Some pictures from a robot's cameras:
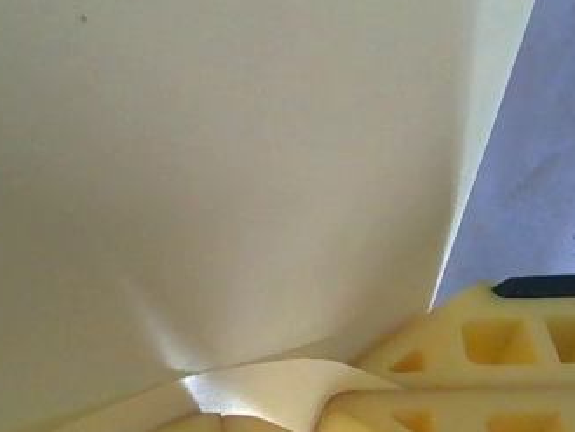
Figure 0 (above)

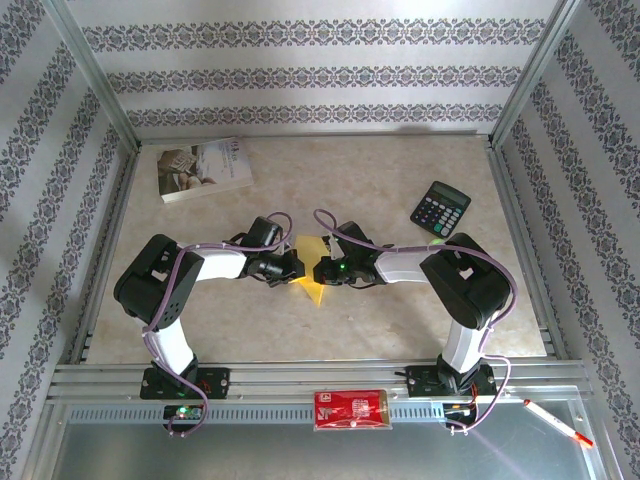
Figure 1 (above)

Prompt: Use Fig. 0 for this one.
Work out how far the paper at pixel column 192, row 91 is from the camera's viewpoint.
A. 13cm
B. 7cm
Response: B

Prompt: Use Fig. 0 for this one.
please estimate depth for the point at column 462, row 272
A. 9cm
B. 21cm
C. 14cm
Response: C

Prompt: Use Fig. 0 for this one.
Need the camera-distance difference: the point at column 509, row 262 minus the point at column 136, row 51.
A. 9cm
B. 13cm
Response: A

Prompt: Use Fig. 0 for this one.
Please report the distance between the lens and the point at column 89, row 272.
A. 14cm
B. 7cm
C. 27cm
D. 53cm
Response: B

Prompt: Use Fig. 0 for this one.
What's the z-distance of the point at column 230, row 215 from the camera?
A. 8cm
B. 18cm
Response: A

